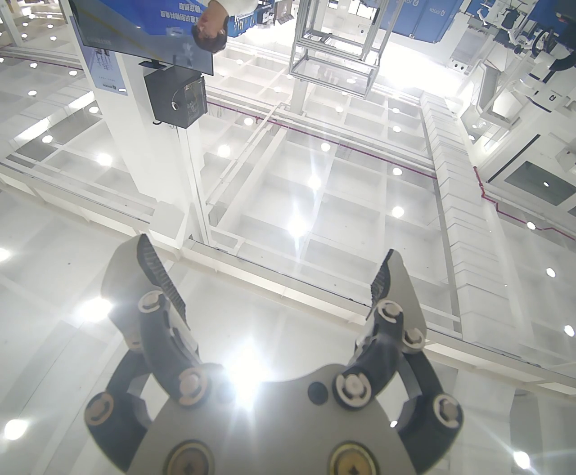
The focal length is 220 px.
By my estimate, the surface at (238, 298) is 3.21 m from the camera.
By my estimate, the surface at (479, 334) is 2.37 m from the camera.
By my estimate, the surface at (353, 148) is 4.60 m from the camera.
By my estimate, the surface at (236, 253) is 2.89 m from the camera.
By my estimate, the surface at (411, 229) is 3.82 m from the camera.
